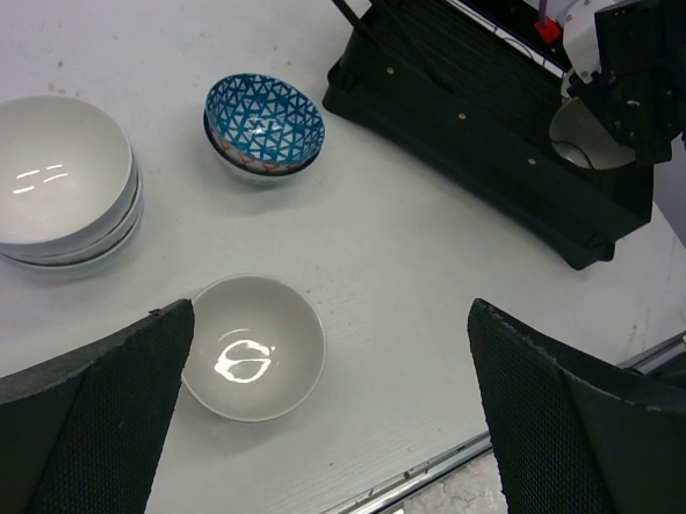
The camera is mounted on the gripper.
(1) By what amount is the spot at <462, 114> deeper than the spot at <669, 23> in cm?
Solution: 16.8
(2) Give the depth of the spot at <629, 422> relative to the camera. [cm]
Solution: 6.8
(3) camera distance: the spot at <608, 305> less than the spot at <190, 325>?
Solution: No
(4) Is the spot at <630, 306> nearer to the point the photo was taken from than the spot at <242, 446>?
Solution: No
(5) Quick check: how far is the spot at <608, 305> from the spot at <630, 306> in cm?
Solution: 4.0
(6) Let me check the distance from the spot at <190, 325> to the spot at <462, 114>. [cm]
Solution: 43.7
